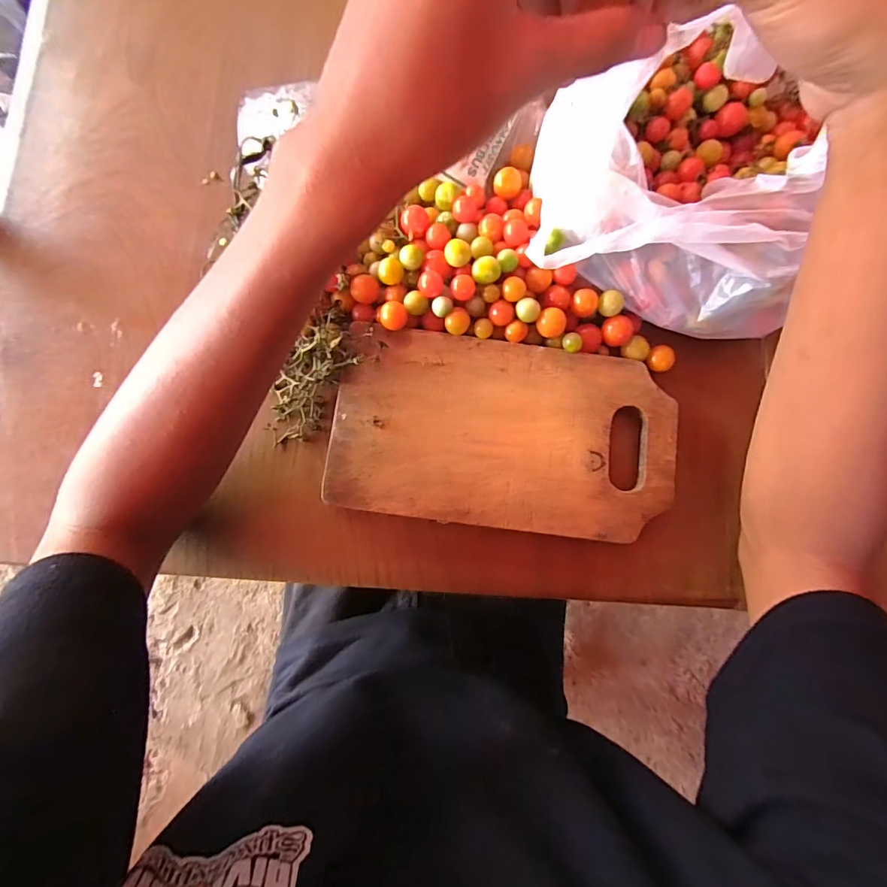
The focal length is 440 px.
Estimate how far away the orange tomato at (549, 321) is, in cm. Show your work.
Opposite edges: (551, 307), (551, 339)
Physical size ≈ 2.4 cm
Size in pixels = 339 - 307 = 32 px
Depth = focal length · physical size / size in pixels = 440 · 2.4 / 32 = 33.0 cm
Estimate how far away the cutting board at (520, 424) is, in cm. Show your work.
Opposite edges: (332, 413), (675, 458)
Physical size ≈ 25.2 cm
Size in pixels = √((675 - 332)² + (458 - 413)²) = 346 px
Depth = focal length · physical size / size in pixels = 440 · 25.2 / 346 = 32.0 cm
